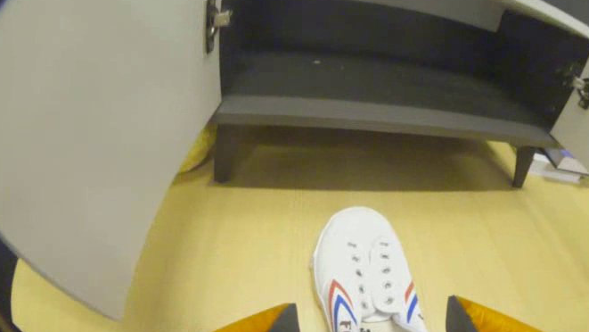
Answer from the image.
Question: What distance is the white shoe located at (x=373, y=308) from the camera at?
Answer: 8.1 in.

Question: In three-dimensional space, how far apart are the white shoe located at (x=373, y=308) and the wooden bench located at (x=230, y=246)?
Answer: 6.8 in.

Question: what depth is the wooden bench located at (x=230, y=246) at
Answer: 12.0 in.

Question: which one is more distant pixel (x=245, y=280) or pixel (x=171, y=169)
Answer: Pixel (x=245, y=280).

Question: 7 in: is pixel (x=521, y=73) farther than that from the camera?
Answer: Yep.

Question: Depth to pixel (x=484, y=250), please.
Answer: 11.1 in.

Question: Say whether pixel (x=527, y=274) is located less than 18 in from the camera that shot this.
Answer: Yep.

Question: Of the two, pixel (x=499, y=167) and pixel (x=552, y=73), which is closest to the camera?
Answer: Pixel (x=552, y=73).

